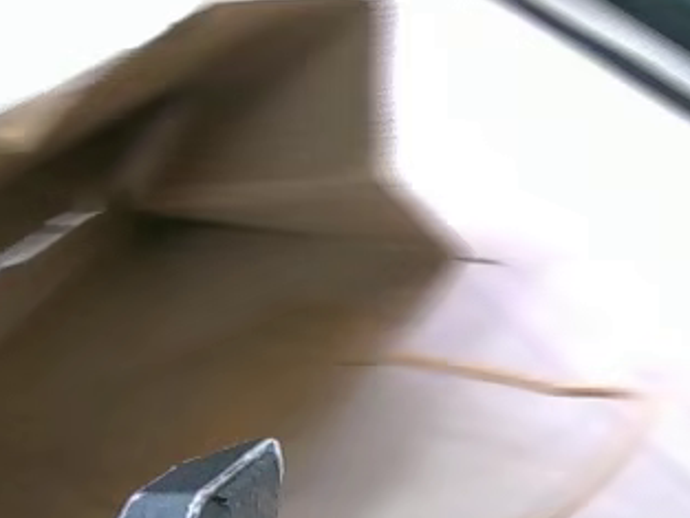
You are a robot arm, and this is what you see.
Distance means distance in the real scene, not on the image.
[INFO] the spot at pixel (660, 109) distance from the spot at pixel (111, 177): 270 mm.
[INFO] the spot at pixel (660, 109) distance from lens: 435 mm.
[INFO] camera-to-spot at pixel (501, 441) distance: 272 mm.
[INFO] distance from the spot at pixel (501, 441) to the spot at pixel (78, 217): 170 mm.
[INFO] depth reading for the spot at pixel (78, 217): 325 mm.
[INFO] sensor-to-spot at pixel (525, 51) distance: 477 mm.
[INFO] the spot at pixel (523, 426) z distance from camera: 276 mm.
